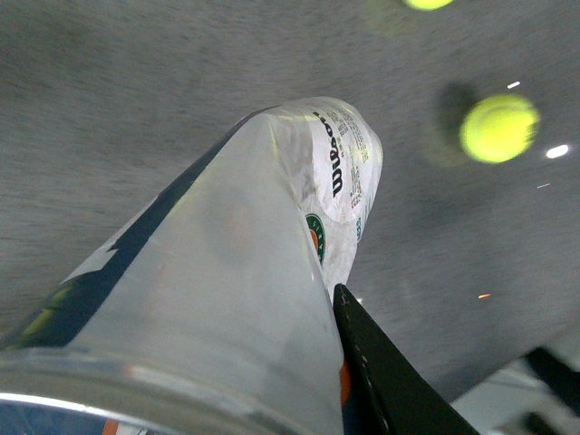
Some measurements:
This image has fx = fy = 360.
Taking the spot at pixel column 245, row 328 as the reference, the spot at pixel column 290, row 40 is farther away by twenty-six centimetres.
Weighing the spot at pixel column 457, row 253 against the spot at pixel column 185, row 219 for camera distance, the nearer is the spot at pixel column 185, row 219.
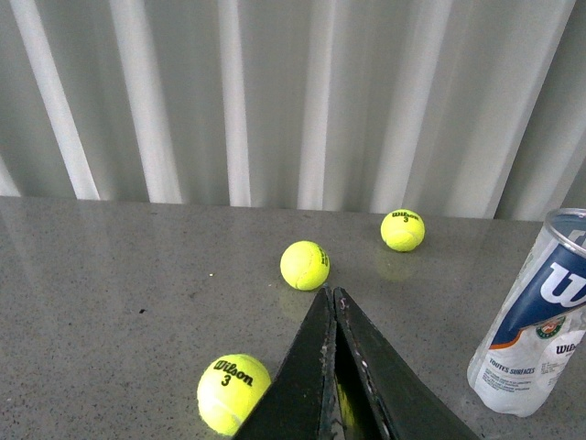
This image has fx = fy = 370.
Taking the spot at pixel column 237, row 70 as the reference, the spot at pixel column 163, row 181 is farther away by eleven centimetres.
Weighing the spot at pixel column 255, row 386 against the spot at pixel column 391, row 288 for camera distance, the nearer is the spot at pixel column 255, row 386.
